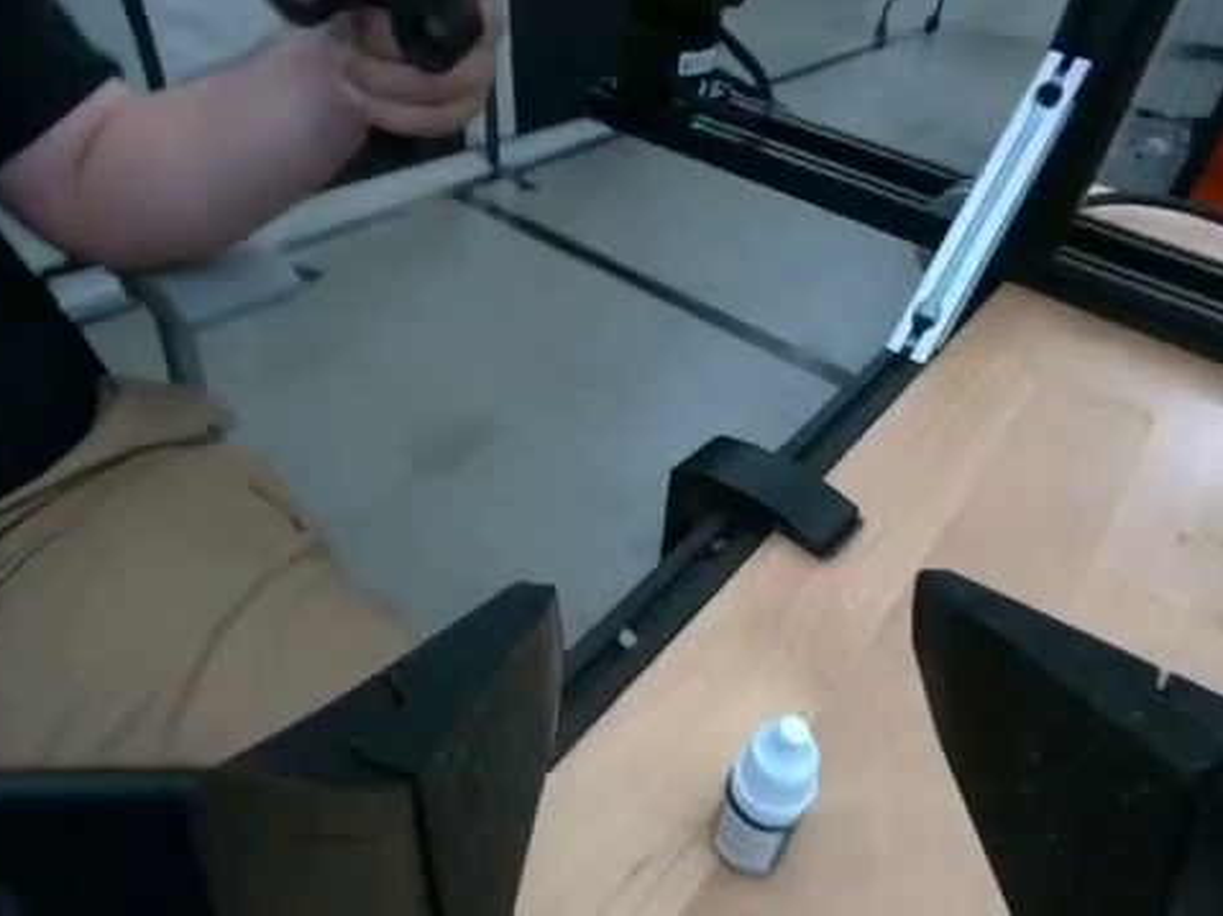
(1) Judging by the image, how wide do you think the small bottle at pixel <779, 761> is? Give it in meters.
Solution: Roughly 0.018 meters.
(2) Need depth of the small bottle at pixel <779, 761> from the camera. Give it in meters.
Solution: Roughly 0.168 meters.
